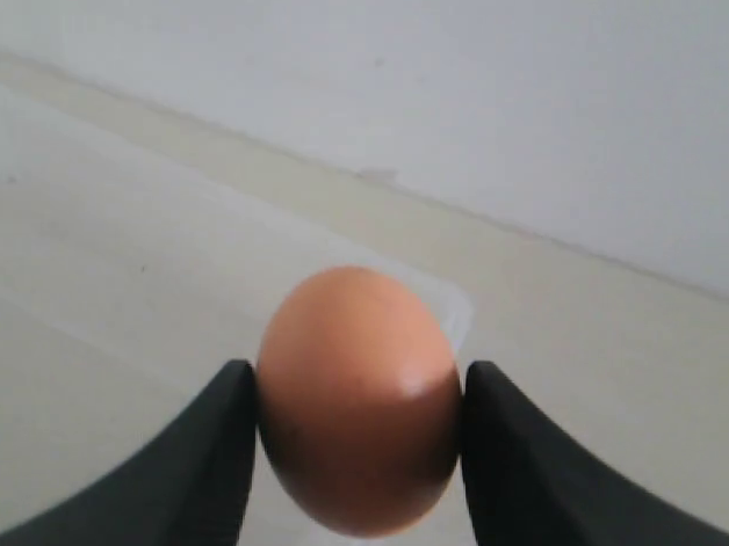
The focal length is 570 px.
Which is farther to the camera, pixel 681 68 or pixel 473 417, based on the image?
pixel 681 68

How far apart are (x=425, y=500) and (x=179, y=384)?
0.133m

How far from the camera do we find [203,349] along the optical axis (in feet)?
0.742

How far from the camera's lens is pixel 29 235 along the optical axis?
24.7cm

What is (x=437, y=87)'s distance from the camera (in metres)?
0.246

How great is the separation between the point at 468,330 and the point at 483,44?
0.390 ft

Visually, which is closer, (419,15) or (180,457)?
(180,457)

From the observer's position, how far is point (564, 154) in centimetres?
25.0

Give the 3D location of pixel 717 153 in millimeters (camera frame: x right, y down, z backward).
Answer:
(139, -47, -225)

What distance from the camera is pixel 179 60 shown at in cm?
28.4

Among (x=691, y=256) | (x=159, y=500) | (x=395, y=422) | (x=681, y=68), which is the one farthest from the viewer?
(x=691, y=256)

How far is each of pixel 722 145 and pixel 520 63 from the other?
0.276ft

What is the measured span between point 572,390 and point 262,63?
20.1 centimetres

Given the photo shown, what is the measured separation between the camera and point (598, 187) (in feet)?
0.844

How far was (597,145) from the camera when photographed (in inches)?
9.47

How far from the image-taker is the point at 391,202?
0.295 metres

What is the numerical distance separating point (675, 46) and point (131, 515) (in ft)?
0.714

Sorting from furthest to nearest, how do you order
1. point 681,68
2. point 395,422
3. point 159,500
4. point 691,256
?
1. point 691,256
2. point 681,68
3. point 395,422
4. point 159,500

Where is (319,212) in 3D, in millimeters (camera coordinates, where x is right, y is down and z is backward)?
(-22, -30, -282)

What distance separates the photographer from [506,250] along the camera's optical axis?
285 mm

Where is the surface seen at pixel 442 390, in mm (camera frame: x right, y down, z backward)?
(15, 22, -109)

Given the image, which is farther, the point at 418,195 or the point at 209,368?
the point at 418,195

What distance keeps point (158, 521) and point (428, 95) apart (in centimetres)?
21.7
